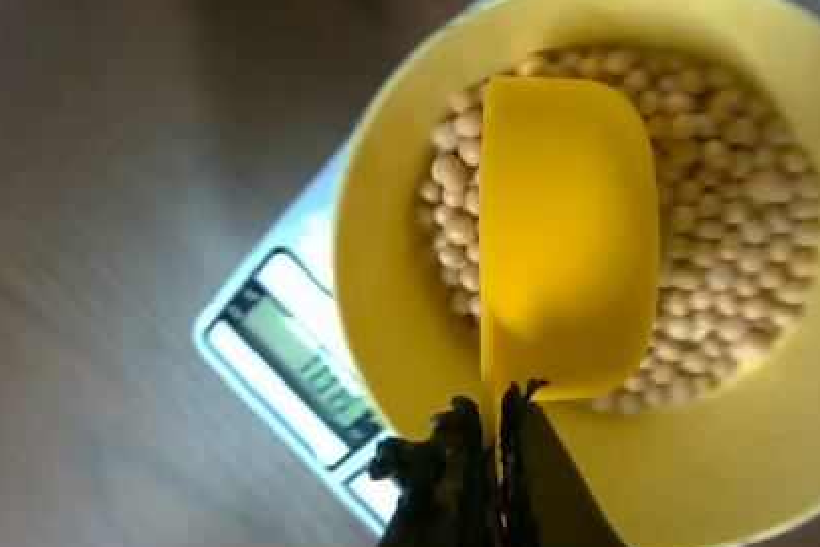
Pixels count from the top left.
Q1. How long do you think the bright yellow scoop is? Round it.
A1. 6 centimeters or so.

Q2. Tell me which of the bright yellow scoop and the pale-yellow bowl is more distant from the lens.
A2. The pale-yellow bowl is further away.

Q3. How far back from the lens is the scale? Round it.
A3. Its depth is about 22 centimeters.

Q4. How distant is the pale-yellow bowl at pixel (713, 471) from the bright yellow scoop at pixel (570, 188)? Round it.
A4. Estimated: 8 centimeters.

